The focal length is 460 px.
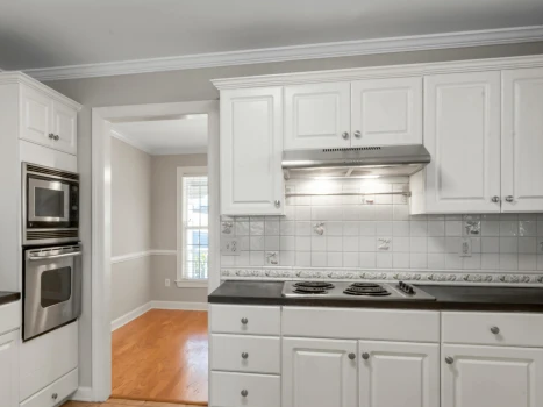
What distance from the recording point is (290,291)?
2672 millimetres

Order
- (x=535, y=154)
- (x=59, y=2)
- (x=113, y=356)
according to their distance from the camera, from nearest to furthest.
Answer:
(x=59, y=2), (x=535, y=154), (x=113, y=356)

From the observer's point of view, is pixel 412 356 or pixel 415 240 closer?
pixel 412 356

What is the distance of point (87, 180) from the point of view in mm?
3184

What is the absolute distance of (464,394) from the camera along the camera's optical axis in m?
2.40

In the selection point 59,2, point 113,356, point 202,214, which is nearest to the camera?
point 59,2

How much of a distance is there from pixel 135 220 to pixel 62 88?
113 inches

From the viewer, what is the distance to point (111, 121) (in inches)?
130

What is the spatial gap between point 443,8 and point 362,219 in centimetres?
128

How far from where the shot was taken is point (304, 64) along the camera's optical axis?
3.15 meters

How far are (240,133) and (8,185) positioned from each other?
1.41 metres

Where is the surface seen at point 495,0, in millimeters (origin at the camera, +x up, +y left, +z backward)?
(1062, -1152, -2637)

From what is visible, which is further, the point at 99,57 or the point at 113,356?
the point at 113,356

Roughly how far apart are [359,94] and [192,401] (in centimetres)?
233

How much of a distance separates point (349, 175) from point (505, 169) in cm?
83

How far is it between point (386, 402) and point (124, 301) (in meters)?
3.92

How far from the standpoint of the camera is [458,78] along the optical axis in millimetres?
2770

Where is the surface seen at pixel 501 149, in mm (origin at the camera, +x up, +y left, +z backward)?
(295, -1246, -2759)

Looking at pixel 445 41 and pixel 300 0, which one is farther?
pixel 445 41

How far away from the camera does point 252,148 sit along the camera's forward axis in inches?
111

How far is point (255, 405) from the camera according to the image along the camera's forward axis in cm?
246

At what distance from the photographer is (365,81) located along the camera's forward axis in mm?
2791

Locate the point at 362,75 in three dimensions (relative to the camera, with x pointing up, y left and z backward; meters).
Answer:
(0.74, -0.51, -2.78)
